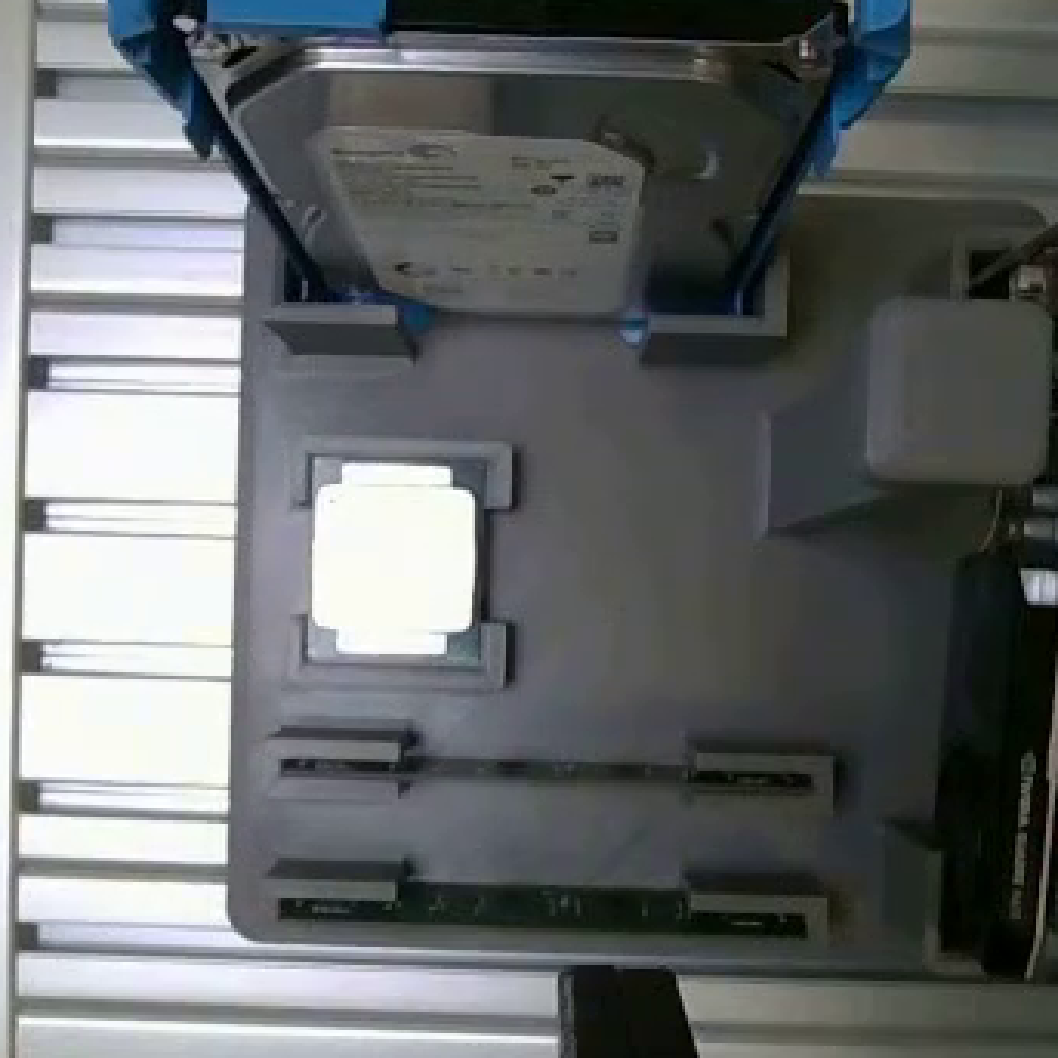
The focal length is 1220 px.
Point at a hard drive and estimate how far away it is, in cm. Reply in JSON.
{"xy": [482, 124], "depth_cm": 20.1}
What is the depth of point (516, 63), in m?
0.181
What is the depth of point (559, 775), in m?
0.327
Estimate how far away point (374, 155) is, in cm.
21.5
